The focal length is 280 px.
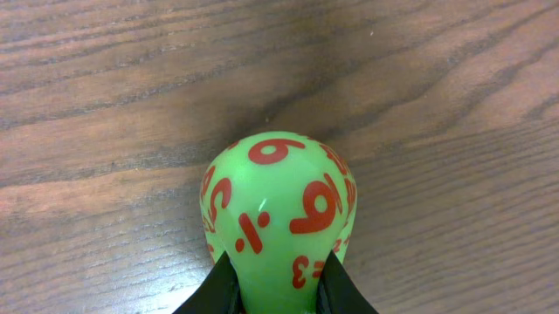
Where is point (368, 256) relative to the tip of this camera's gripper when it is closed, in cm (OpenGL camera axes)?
(4.3, -1.2, -3.7)

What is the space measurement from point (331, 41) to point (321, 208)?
10.1 centimetres

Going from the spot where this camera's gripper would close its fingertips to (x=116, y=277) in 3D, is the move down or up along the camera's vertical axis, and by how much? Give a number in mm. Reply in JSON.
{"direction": "down", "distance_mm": 19}

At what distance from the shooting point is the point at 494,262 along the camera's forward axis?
13.5 cm

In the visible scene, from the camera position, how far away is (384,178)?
0.136 metres

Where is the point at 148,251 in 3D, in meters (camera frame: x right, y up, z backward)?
(-0.057, -0.043, -0.126)

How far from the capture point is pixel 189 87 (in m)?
0.135

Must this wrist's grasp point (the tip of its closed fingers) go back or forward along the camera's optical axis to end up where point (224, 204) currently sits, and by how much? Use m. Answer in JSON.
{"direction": "back", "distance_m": 0.022}

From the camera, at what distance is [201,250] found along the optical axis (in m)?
0.128

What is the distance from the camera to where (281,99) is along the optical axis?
13.7 centimetres

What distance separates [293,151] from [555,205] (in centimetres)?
14.9

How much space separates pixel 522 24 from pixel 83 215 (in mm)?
239

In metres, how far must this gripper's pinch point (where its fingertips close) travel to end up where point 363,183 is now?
0.062

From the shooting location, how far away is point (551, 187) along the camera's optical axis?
5.54 inches

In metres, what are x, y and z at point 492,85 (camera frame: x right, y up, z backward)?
(0.111, 0.036, -0.144)

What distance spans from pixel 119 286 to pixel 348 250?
10.4 cm

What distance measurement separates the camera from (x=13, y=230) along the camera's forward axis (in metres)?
0.124

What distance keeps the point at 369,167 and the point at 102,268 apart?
13.0 centimetres

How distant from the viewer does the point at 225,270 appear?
0.239 ft

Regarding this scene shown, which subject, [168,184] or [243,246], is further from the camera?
[168,184]

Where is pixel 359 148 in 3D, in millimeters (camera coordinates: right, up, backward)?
(40, 3, -137)

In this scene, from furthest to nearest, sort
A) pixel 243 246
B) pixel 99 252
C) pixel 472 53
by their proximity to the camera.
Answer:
pixel 472 53 > pixel 99 252 > pixel 243 246

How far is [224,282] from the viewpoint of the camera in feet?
0.226

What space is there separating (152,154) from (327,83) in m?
0.090

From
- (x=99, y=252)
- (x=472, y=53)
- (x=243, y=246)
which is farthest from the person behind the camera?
(x=472, y=53)

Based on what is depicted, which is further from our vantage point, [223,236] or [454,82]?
[454,82]
